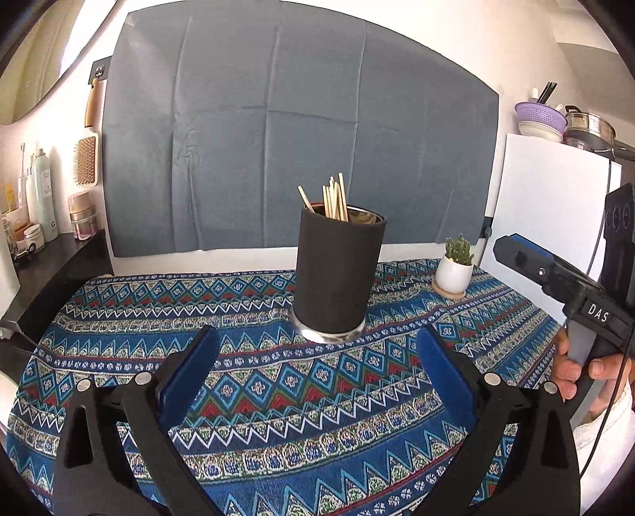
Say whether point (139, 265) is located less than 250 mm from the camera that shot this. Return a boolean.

False

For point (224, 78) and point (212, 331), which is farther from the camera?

Point (224, 78)

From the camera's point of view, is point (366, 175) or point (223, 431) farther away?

Point (366, 175)

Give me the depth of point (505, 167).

About 687 mm

